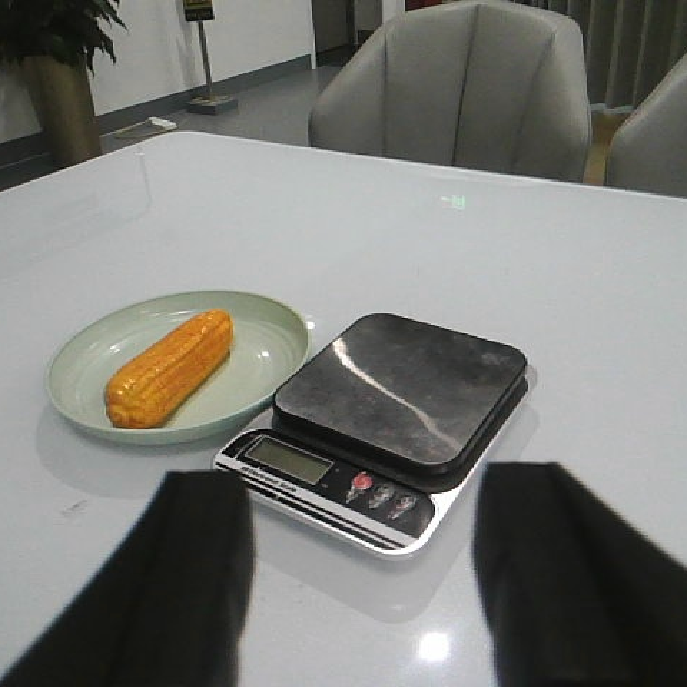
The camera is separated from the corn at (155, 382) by 48.8 centimetres.
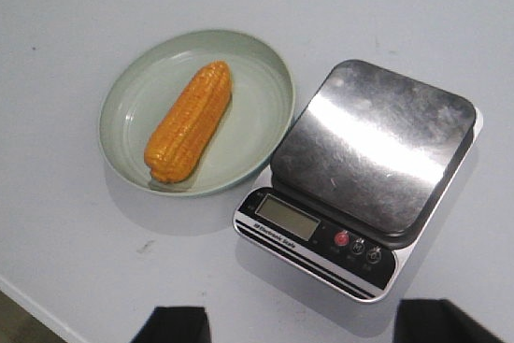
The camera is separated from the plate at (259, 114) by 46.4 centimetres.
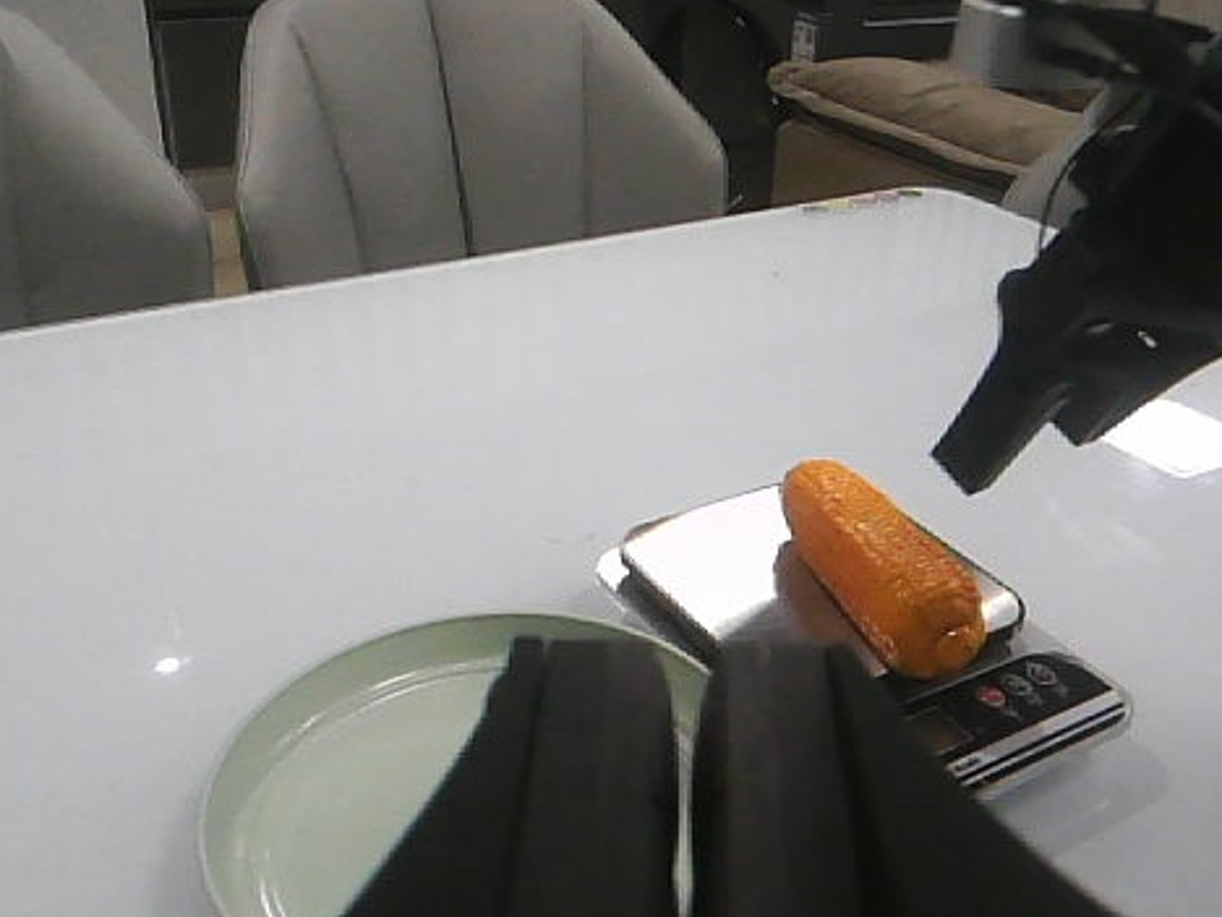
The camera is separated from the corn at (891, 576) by 49.4 centimetres.
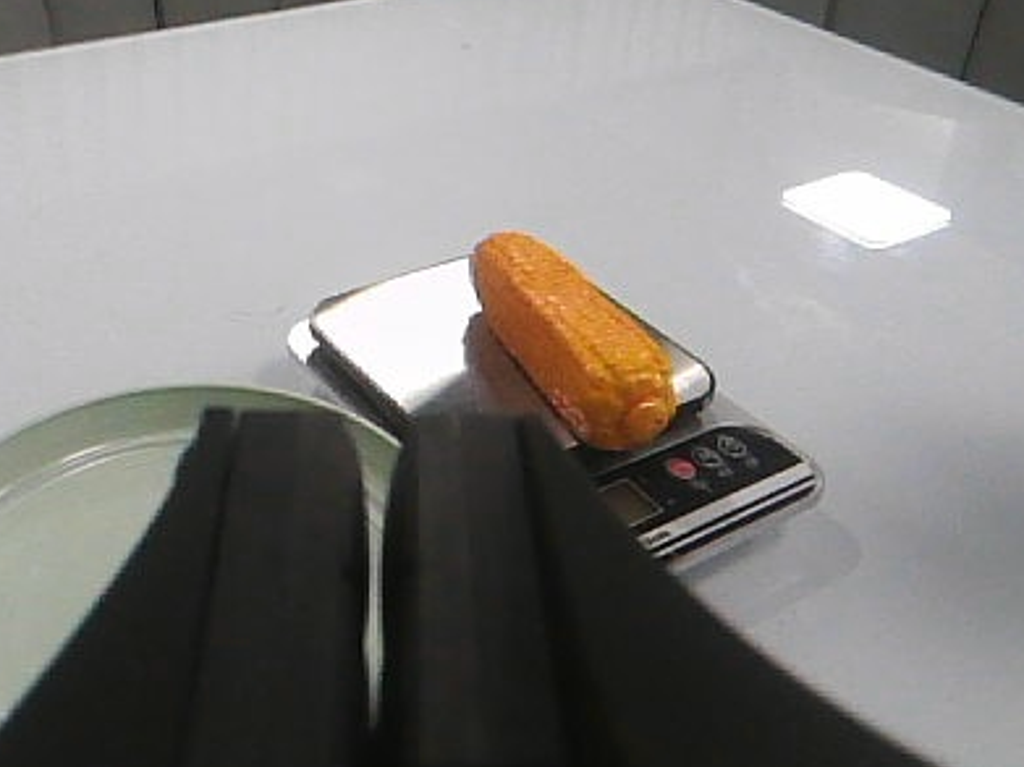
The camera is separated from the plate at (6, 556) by 46.8 centimetres.
